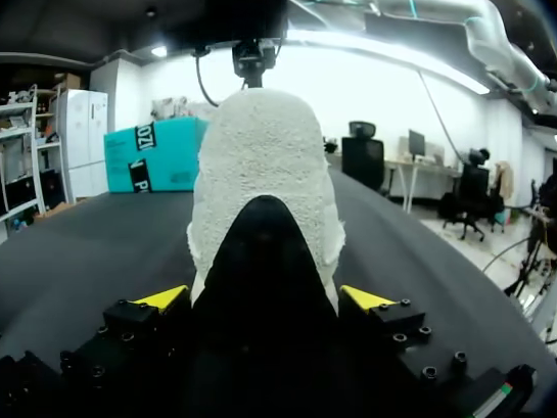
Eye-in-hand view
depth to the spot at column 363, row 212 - 12 inches
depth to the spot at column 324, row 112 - 115 inches
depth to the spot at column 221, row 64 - 109 inches
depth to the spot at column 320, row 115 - 115 inches
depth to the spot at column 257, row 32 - 5 inches
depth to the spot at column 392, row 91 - 108 inches
